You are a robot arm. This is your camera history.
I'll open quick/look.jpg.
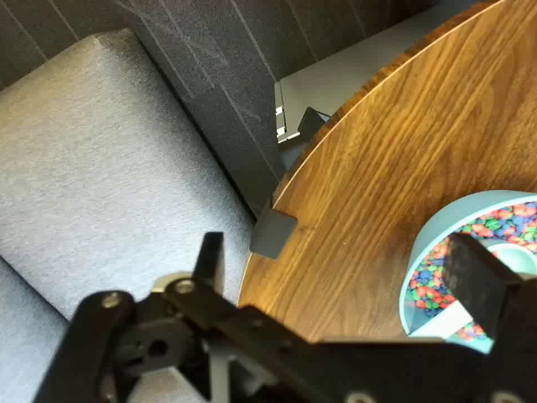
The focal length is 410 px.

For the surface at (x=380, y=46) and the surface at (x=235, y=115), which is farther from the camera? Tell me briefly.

The farther one is the surface at (x=235, y=115).

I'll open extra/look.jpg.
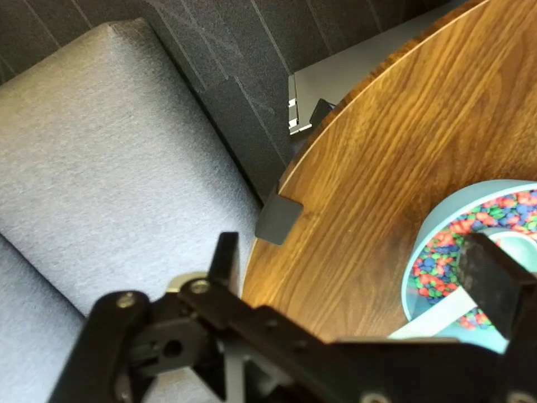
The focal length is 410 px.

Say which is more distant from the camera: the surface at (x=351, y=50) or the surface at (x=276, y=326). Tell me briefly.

The surface at (x=351, y=50) is more distant.

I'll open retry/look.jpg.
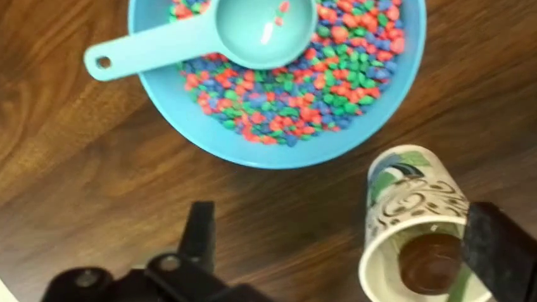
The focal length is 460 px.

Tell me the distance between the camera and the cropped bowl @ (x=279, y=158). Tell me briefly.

Depth: 334 mm.

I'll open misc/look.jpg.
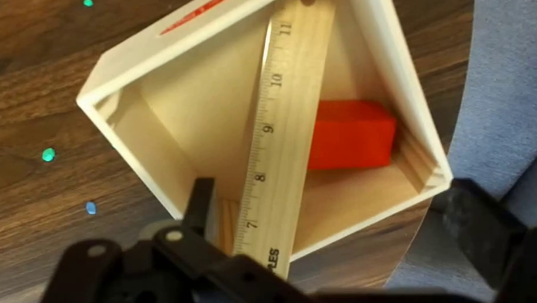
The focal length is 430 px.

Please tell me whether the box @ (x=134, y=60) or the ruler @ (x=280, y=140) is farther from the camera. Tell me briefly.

Looks like the ruler.

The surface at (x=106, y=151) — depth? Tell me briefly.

253 mm, roughly.

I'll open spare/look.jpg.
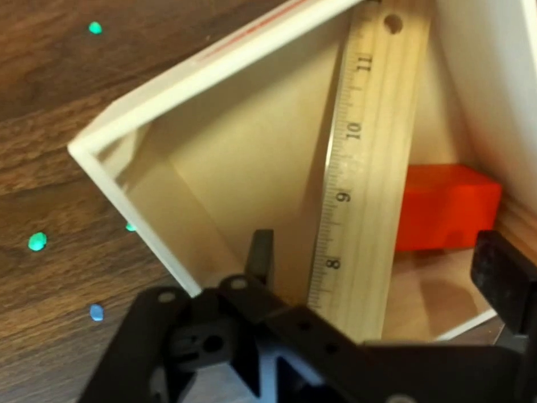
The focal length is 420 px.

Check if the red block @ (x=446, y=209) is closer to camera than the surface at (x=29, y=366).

yes

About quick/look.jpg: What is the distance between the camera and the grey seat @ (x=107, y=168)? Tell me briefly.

I'd say 977 mm.

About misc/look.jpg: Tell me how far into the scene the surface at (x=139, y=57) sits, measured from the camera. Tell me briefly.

176 mm or so.

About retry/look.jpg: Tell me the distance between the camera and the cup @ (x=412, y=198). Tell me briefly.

307 mm from the camera.

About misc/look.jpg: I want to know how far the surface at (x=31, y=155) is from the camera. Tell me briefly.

I'd say 247 mm.

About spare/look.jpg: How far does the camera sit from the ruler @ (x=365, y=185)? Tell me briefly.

I'd say 154 mm.

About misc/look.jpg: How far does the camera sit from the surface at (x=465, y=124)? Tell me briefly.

Depth: 1033 mm.

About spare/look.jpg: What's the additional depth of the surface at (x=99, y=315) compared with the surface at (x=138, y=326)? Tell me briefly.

Roughly 107 mm farther from the camera.

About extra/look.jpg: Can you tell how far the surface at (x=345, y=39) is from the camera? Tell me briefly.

That's 1178 mm.

